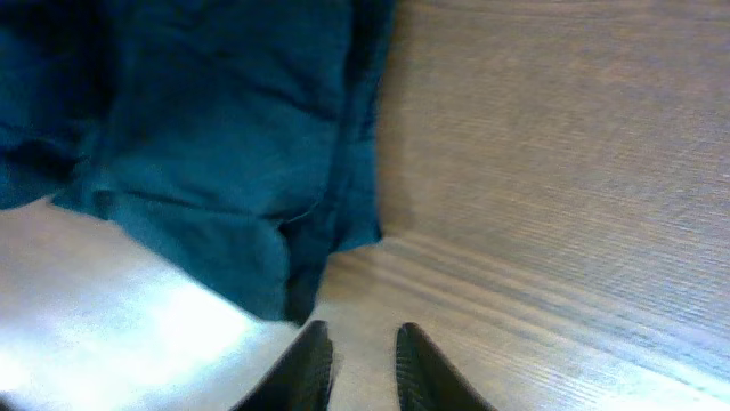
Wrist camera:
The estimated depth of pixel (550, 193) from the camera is 19.7 cm.
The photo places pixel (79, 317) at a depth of 38.6 cm.
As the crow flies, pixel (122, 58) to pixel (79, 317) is 27.7 cm.
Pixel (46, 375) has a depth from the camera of 41.9 cm.
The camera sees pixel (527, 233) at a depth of 20.3 cm.
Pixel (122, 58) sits 28.7 cm from the camera.
